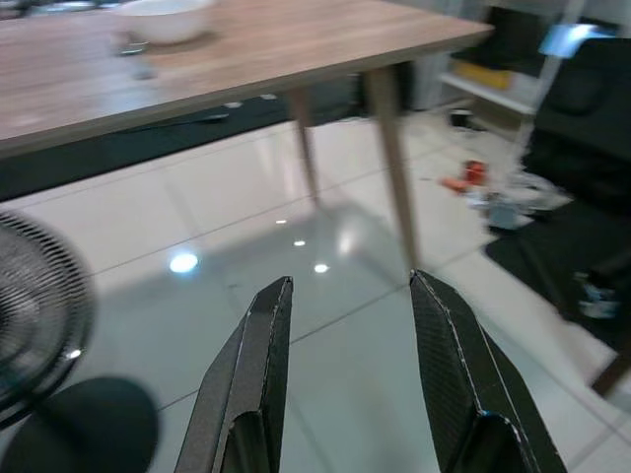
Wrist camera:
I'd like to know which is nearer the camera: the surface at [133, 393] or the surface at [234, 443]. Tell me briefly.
It's the surface at [234, 443].
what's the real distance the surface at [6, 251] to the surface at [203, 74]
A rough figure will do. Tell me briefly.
It comes to 391 millimetres.
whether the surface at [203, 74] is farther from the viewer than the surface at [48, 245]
No
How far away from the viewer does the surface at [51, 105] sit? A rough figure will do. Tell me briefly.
Its depth is about 434 millimetres.
